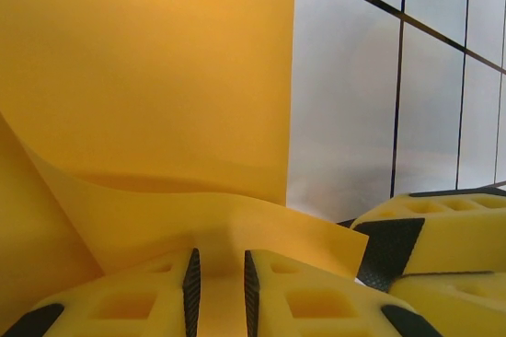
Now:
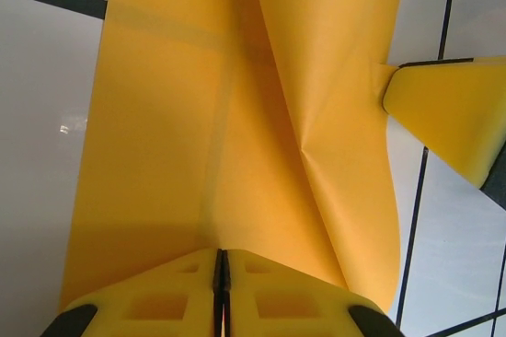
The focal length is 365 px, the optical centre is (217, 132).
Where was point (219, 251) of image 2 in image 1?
on the gripper
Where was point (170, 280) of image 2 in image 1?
on the gripper
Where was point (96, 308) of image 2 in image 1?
on the gripper
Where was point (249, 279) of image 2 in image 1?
on the gripper
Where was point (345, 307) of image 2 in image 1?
on the gripper
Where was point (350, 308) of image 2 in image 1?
on the gripper
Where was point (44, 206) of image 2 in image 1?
out of view
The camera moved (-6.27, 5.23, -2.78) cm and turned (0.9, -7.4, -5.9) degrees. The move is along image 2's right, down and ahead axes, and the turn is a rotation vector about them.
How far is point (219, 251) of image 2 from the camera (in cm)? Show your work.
In image 1: it moves with the camera, so can't triangulate
Depth ≈ 8.9 cm
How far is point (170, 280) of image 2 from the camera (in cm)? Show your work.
In image 1: it moves with the camera, so can't triangulate
Depth ≈ 7.3 cm
